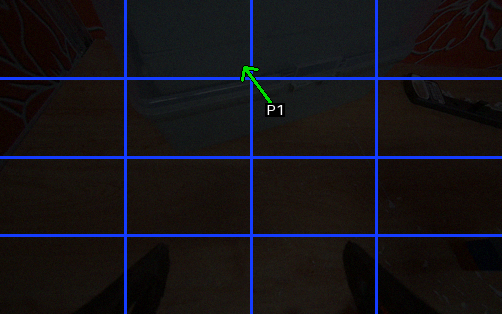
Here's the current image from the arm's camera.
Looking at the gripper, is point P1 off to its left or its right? Confirmed: left.
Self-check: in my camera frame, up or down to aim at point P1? Go up.
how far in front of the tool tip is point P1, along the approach 15.5 cm in the pointing direction.
